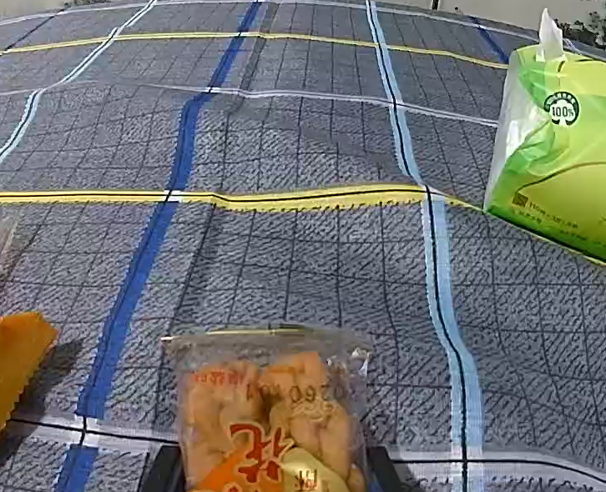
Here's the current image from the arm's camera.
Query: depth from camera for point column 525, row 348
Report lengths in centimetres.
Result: 15.5 centimetres.
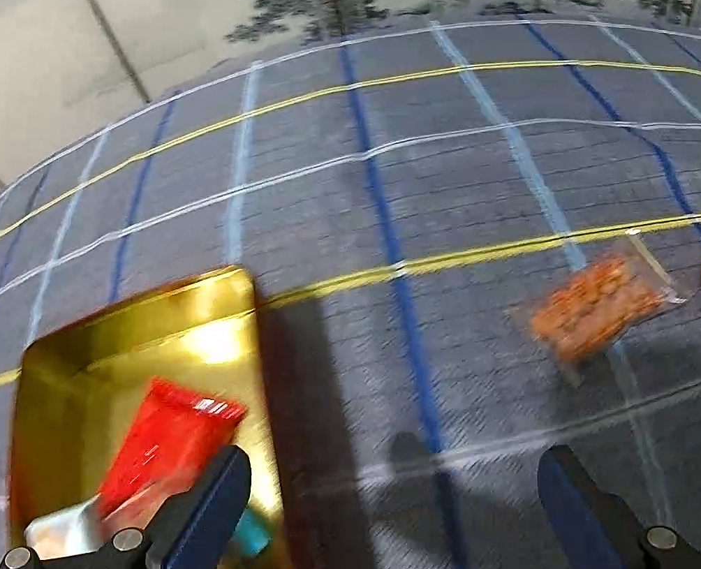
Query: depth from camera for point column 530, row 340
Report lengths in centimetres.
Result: 20.5 centimetres.
